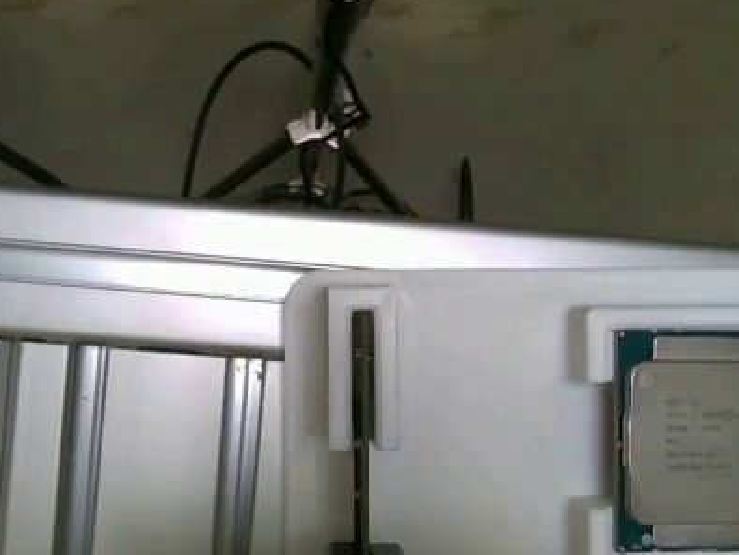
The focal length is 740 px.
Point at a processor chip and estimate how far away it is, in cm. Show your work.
Pixel: (710, 421)
Edges: (711, 334), (711, 548)
Size in pixels = 548 - 334 = 214 px
Actual size ≈ 4.9 cm
Distance from the camera = focal length × actual size / size in pixels = 740 × 4.9 / 214 = 16.9 cm
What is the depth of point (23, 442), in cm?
18.0
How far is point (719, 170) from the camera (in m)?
1.053
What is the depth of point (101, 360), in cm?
18.1
